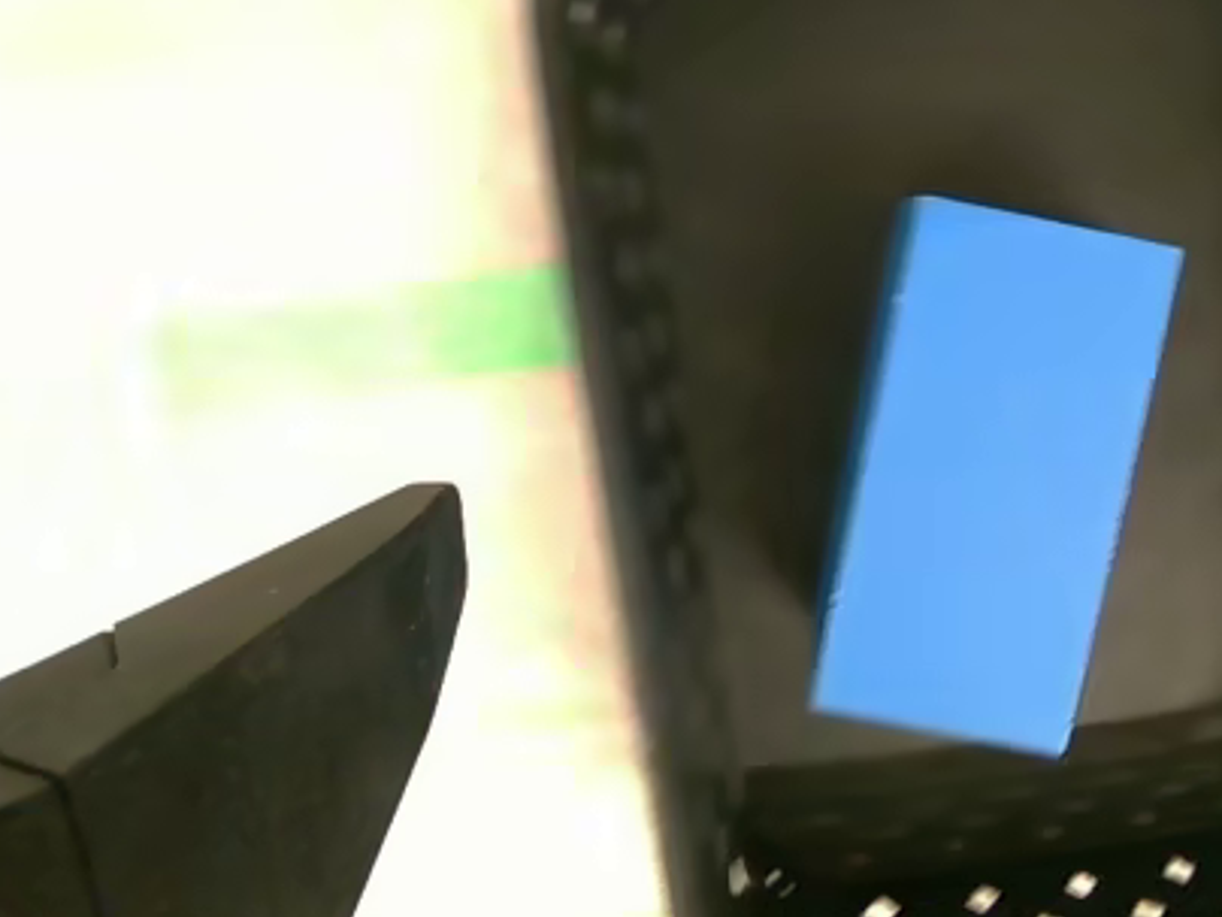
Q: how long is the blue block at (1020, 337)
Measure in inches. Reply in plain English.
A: Measured end to end, the blue block at (1020, 337) is approximately 3.1 inches.
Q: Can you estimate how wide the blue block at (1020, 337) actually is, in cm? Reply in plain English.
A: In reality, the blue block at (1020, 337) is 4.1 centimeters wide.
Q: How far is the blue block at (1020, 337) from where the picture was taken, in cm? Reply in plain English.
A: The depth of the blue block at (1020, 337) is 17.6 centimeters.
